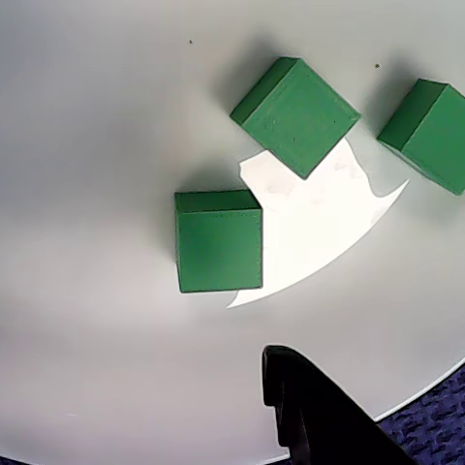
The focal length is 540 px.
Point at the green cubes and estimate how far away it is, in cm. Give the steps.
Pixel: (219, 239)
Opposite edges: (175, 243), (261, 238)
Span in pixels = sqrt((261 - 175)**2 + (243 - 238)**2) = 86 px
Actual span ~ 2.2 cm
Distance = focal length * actual span / span in pixels = 540 * 2.2 / 86 = 13.8 cm
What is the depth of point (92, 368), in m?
0.158
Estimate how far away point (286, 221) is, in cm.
15.5
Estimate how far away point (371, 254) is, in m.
0.162
